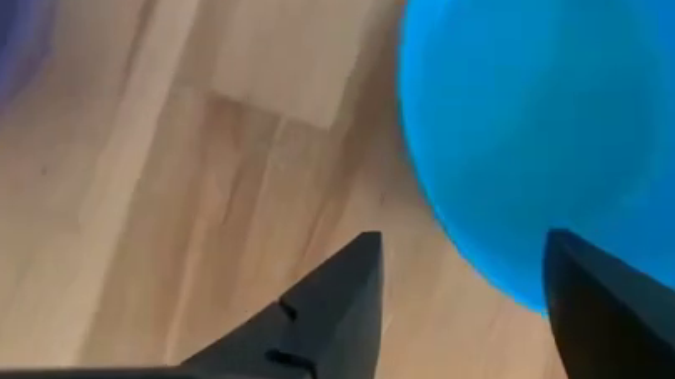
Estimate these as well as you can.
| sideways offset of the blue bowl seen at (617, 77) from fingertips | right 53 mm |
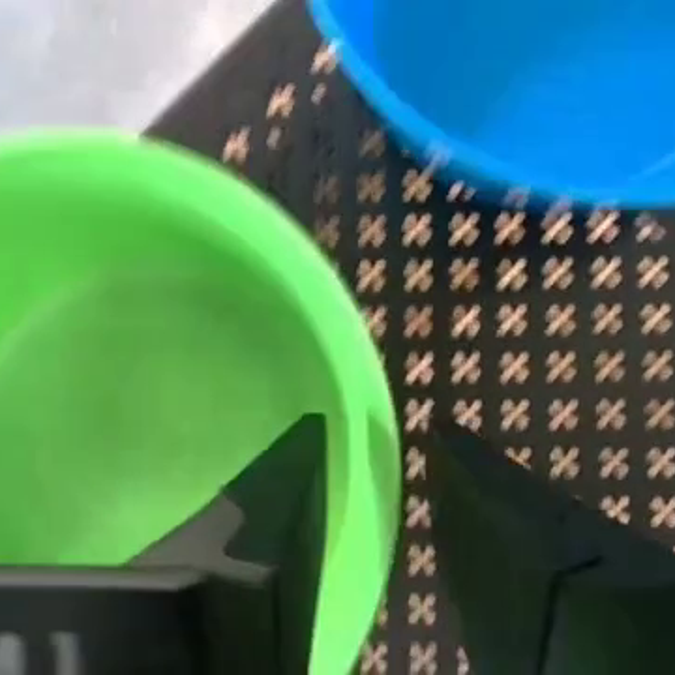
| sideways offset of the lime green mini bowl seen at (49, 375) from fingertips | left 82 mm |
